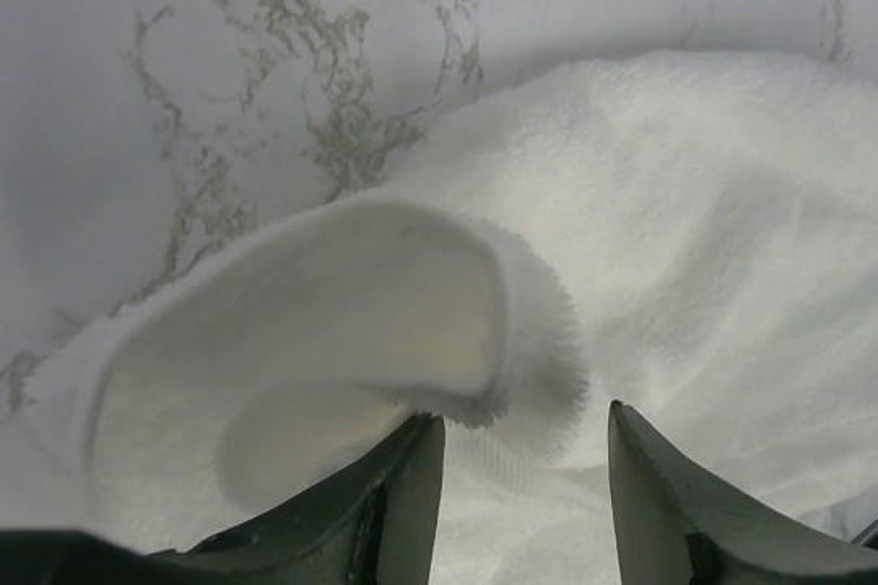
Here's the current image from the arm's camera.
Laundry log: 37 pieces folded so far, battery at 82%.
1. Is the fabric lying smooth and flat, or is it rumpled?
It is rumpled, with part of it curled over.
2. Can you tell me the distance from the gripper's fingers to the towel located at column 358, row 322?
1.7 in
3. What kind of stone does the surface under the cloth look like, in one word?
Marble
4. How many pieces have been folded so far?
So far, 37 pieces have been folded.
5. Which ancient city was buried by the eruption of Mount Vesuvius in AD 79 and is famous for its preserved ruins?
Pompeii
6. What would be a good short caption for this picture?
Gripper reaching for a white towel
